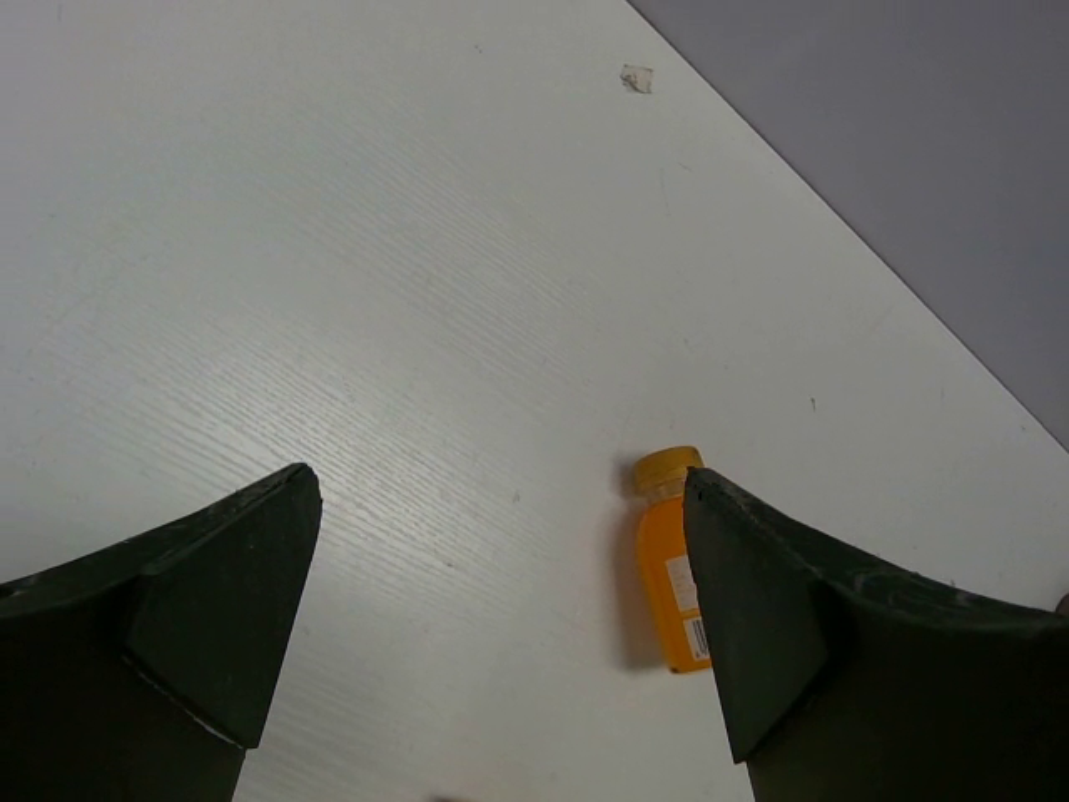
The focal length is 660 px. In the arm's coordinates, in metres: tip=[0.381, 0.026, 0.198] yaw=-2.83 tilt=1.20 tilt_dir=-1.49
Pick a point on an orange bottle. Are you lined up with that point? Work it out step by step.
Orange bottle: at (658, 472)
Where the gripper would land, going straight down: (312, 528)
Offset right in the image ≈ 0.180 m
Offset up in the image ≈ 0.036 m
Image right, in the arm's axes = (cos(yaw), sin(yaw)) = (cos(-2.83), sin(-2.83)) = (-0.952, -0.307)
Image up, in the arm's axes = (-sin(yaw), cos(yaw)) = (0.307, -0.952)
Move = offset right × image right + offset up × image up = 0.180 × (-0.952, -0.307) + 0.036 × (0.307, -0.952) = (-0.160, -0.090) m
New position = tip + move = (0.381, 0.026) + (-0.160, -0.090) = (0.221, -0.064) m
Length of the move = √((-0.160)² + (-0.090)²) = 0.184 m
Lined up (within 0.02 m)? 0.184 ≥ 0.02, so no
